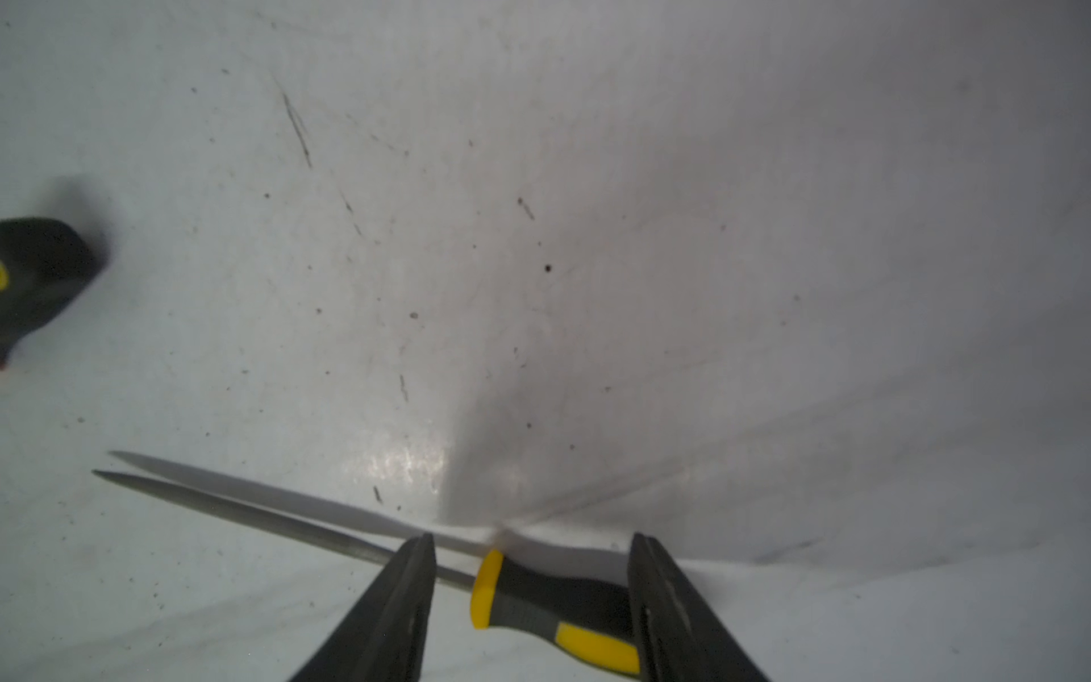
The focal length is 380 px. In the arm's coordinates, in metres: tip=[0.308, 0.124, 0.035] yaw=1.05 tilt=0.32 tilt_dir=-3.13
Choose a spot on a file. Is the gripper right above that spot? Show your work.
File: pixel (549, 596)
Going straight down, the gripper lands at: (548, 505)
Offset right in the picture ≈ 0.002 m
Offset up in the picture ≈ -0.024 m
Picture right, in the arm's axes = (cos(yaw), sin(yaw)) = (cos(1.05), sin(1.05)) = (0.498, 0.867)
Picture up, in the arm's axes = (-sin(yaw), cos(yaw)) = (-0.867, 0.498)
Move = offset right × picture right + offset up × picture up = 0.002 × (0.498, 0.867) + (-0.024) × (-0.867, 0.498) = (0.022, -0.010) m
Target = tip + move = (0.308, 0.124) + (0.022, -0.010) = (0.330, 0.114) m
Length of the move = √(0.022² + (-0.010)²) = 0.024 m
Lined up (within 0.02 m)? 0.024 ≥ 0.02, so no
